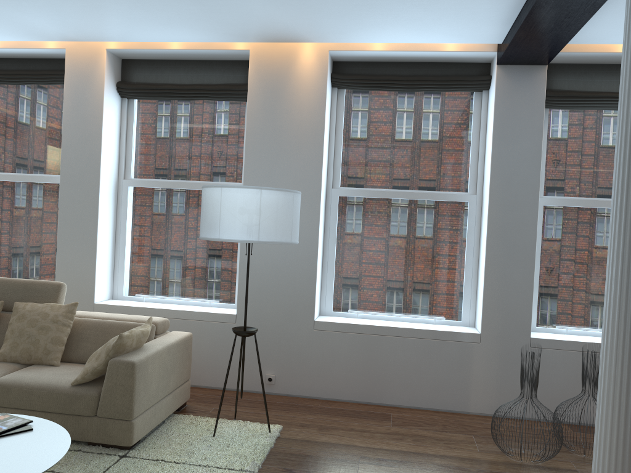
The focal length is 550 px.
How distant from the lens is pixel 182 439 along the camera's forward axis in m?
3.65

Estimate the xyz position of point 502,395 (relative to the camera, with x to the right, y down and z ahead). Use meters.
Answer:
(1.54, 1.31, 4.50)

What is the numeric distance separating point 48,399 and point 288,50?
3277mm

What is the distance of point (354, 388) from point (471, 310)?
124 cm

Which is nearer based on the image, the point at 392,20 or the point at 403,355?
the point at 392,20

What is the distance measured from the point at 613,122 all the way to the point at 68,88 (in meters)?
4.87

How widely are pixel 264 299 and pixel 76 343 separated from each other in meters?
1.53

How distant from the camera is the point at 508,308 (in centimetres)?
449

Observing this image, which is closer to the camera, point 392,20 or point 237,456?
point 237,456

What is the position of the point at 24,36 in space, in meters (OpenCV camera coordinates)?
(-2.52, -1.73, 4.73)

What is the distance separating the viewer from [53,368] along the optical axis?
383 centimetres

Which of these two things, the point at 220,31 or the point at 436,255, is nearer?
the point at 220,31

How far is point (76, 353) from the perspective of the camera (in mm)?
4020

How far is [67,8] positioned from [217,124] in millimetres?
1603

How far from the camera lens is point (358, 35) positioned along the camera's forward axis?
168 inches

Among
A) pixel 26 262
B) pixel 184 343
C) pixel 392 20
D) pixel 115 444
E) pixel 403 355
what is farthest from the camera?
pixel 26 262

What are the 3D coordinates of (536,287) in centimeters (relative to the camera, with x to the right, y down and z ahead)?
(193, 44, 477)

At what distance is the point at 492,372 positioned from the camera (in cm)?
451

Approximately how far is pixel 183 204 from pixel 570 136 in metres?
3.56

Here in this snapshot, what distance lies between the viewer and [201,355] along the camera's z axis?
487 centimetres

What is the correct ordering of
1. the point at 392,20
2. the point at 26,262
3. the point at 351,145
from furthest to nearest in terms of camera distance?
the point at 26,262 > the point at 351,145 > the point at 392,20

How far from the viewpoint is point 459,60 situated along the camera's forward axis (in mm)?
4753

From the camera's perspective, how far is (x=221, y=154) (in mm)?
5211
